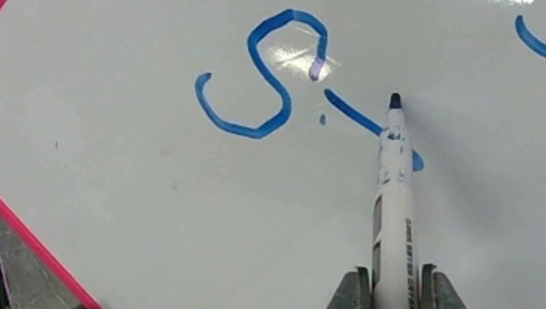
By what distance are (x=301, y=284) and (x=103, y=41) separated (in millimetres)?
98

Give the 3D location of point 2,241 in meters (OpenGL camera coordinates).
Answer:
(-0.111, -0.037, -0.306)

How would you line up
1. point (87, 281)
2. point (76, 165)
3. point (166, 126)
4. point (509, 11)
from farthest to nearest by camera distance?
point (87, 281)
point (76, 165)
point (166, 126)
point (509, 11)

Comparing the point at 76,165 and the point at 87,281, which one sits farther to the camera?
the point at 87,281

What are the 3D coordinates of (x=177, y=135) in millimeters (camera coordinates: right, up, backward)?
(-29, 5, -223)

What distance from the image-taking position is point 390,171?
15.6 centimetres

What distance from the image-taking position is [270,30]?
7.53 inches

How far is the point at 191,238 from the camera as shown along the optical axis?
240mm

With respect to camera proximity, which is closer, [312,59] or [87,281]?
[312,59]

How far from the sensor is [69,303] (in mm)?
306

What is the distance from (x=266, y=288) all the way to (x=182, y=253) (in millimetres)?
33

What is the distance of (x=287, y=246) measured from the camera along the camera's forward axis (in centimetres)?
22.1

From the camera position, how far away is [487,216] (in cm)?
18.1

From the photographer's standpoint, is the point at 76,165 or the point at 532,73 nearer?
the point at 532,73

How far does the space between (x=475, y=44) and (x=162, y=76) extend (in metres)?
0.098

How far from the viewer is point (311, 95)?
19.3cm

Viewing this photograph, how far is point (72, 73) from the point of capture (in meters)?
0.233

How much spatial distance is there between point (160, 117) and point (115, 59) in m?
0.021

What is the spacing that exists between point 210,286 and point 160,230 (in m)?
0.026

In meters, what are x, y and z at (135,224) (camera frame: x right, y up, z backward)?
(-0.047, -0.025, -0.249)

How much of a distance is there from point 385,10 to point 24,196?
0.537 ft

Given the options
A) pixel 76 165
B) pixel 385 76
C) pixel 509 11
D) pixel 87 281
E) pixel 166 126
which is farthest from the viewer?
pixel 87 281

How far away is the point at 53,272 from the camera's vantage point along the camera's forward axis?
1.001 ft
